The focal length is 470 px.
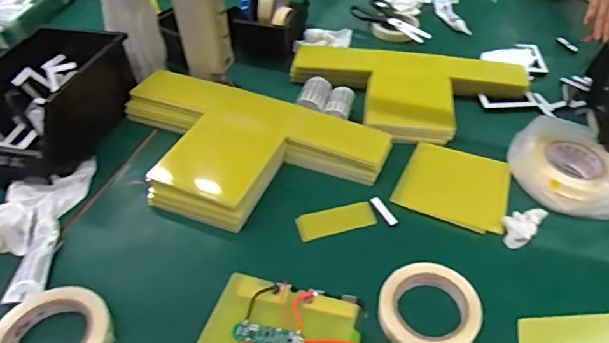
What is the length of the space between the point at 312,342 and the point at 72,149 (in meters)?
0.460

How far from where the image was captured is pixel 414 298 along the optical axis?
0.553 m

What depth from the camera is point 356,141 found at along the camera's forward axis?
686 millimetres

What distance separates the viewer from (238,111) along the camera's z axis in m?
0.718

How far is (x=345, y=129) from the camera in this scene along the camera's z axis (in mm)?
695

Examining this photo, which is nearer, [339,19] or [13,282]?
[13,282]

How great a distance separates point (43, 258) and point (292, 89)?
1.563 ft

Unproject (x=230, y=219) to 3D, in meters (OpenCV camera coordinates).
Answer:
(-0.093, 0.061, 0.624)

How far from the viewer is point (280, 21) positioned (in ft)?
2.918

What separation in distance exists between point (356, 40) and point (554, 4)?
0.545 meters

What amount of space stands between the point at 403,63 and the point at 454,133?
0.179 metres

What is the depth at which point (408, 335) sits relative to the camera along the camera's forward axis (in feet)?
1.657

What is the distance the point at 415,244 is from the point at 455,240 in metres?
0.054

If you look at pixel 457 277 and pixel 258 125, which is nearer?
pixel 457 277

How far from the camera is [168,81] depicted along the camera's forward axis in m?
0.796

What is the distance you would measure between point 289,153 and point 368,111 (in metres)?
0.156

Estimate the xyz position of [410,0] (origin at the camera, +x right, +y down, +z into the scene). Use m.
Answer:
(0.246, -0.398, 1.053)

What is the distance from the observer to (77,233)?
0.629 m

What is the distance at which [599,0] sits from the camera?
914mm

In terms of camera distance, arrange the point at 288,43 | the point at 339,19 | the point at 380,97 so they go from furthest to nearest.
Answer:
the point at 339,19 → the point at 288,43 → the point at 380,97

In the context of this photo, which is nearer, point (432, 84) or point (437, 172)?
point (437, 172)

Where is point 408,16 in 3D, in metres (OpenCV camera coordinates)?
(0.232, -0.347, 1.013)

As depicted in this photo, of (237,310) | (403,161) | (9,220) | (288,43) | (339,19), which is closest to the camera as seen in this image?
(237,310)
